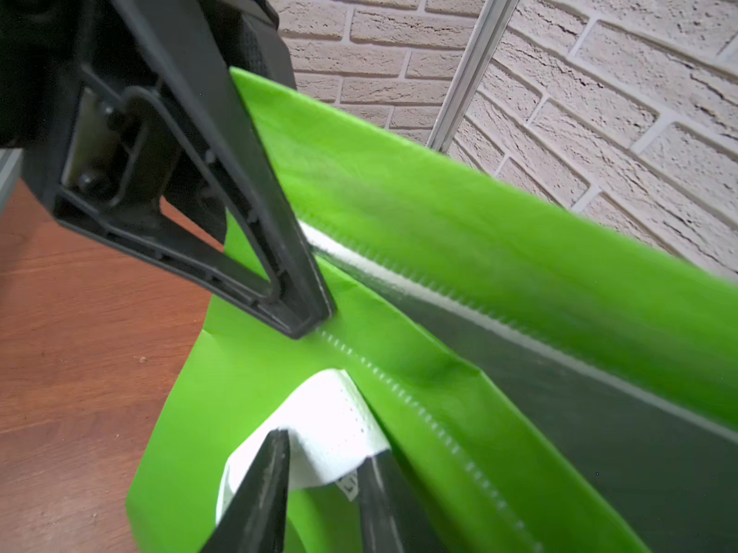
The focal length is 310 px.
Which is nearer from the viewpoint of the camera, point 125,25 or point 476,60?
point 125,25

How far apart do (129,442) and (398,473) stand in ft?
0.845

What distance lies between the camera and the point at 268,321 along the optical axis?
0.276ft

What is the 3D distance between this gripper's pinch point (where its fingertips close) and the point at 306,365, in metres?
0.024

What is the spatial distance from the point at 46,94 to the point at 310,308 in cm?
8.6

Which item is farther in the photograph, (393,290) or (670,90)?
(670,90)

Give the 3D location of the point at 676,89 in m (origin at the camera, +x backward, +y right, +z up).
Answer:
(-0.393, 0.334, 0.193)

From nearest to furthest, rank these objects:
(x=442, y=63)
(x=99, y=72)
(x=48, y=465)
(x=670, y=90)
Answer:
(x=99, y=72)
(x=48, y=465)
(x=670, y=90)
(x=442, y=63)

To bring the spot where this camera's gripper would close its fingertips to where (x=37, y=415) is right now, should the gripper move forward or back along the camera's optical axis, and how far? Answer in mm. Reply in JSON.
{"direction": "forward", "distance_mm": 116}

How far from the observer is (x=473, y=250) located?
7.1 centimetres

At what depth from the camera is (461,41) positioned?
1.837ft

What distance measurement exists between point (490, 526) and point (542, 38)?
63.3cm

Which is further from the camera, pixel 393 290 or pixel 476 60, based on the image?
pixel 476 60

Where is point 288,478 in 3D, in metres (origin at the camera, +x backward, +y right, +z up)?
(-0.084, -0.023, -0.052)

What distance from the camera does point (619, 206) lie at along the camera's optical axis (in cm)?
44.0

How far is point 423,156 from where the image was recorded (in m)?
0.068

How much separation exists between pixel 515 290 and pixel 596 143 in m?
0.498

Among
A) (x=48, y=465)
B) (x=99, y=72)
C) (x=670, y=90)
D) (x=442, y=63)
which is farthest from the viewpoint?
(x=442, y=63)

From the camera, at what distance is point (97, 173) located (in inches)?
2.98

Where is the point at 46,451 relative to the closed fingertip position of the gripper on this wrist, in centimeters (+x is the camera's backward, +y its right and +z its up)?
(-10.7, -22.9, -7.4)

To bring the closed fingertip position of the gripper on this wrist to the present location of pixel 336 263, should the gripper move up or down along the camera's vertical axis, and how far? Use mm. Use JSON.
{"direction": "up", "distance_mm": 52}

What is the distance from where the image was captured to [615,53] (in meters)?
0.437

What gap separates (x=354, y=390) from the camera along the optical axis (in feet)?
0.284

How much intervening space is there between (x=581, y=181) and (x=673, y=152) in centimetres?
9.3

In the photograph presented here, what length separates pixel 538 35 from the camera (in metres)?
0.519

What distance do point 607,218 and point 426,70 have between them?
1.172 ft

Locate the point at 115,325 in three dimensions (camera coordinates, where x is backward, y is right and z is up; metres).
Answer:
(-0.267, -0.245, -0.044)
